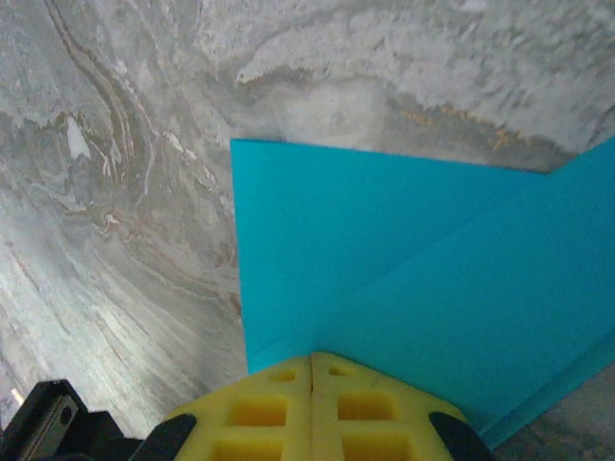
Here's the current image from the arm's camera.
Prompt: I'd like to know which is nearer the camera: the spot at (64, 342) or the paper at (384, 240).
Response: The paper at (384, 240) is closer.

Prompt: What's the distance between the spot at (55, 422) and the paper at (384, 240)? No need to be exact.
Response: Roughly 14 centimetres in a straight line.

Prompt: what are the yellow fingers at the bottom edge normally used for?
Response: They're used to grip and pick up objects.

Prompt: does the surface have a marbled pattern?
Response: Yes, it has swirling, streaky veins across it.

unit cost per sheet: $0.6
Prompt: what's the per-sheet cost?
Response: $0.6 per sheet

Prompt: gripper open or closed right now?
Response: Closed, fingertips together

